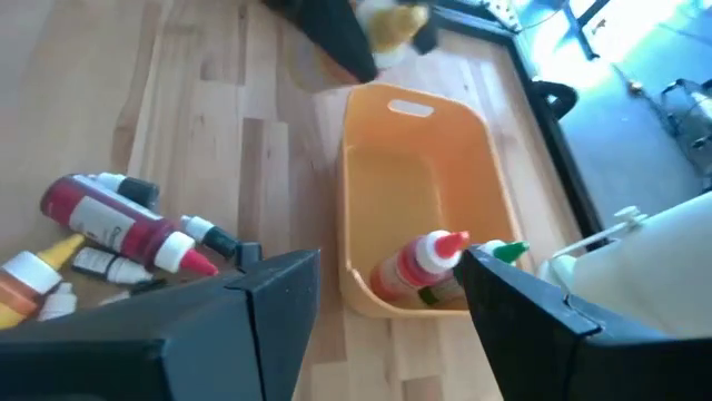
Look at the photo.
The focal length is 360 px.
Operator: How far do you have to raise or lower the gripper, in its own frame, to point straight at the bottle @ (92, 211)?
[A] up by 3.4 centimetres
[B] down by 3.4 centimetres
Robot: [B] down by 3.4 centimetres
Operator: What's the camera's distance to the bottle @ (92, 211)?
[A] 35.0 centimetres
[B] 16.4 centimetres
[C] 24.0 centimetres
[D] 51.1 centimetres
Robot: [C] 24.0 centimetres
